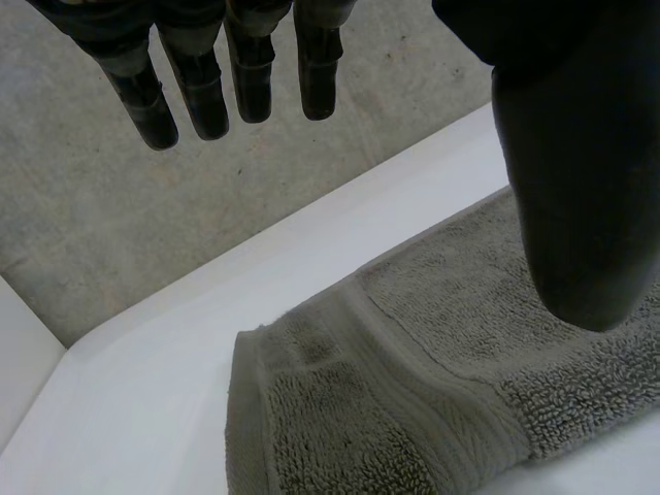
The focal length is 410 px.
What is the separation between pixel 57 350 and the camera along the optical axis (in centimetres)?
56.8

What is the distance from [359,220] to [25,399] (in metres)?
0.44

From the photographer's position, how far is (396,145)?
2.324 ft

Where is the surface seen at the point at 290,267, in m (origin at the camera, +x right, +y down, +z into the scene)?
(-0.048, 0.019, 0.475)

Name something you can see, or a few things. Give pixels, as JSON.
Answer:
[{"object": "towel", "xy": [413, 392]}]

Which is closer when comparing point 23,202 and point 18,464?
point 18,464

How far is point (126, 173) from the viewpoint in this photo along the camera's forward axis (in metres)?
0.58

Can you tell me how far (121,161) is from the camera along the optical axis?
1.900ft

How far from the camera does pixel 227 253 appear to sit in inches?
25.39

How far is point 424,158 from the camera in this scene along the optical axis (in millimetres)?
619

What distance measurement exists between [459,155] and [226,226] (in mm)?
368

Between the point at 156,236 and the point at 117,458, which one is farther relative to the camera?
the point at 156,236

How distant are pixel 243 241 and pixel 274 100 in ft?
0.75

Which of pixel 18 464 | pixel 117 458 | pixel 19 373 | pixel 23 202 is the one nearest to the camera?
pixel 117 458

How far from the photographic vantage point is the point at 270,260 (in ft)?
1.72

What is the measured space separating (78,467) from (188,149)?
43.6 centimetres

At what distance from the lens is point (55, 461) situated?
33.0cm

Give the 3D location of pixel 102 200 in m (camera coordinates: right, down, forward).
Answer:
(-0.331, -0.073, 0.583)
